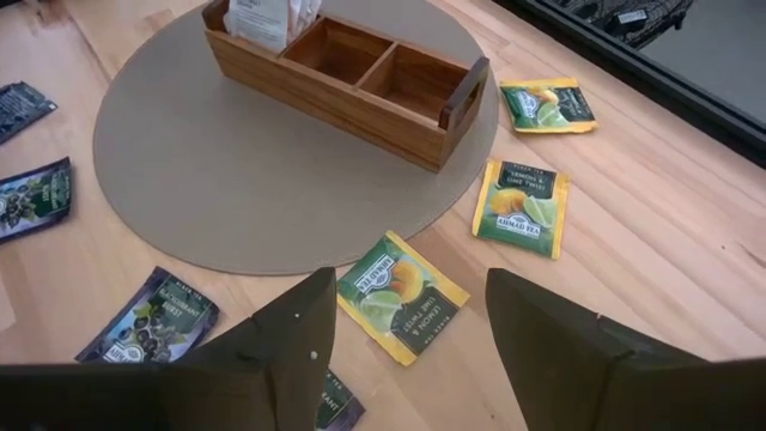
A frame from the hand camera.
Input: Is the green-yellow packet at (x=400, y=298) narrow enough to fit between gripper fingers opened all the way to 17cm?
Output: yes
Input: With the dark tea packet at (x=25, y=105) as the fixed target, is the green-yellow packet at (x=400, y=298) moved down or up in the image?
Output: up
Input: In image coordinates, must the green-yellow packet at (x=400, y=298) move up or down to reach the wooden tray at (x=365, y=82)?
Output: up
Input: The dark tea packet at (x=25, y=105) stays put; if you carried the wooden tray at (x=365, y=82) there, would you move it right or left across the image?
Output: left
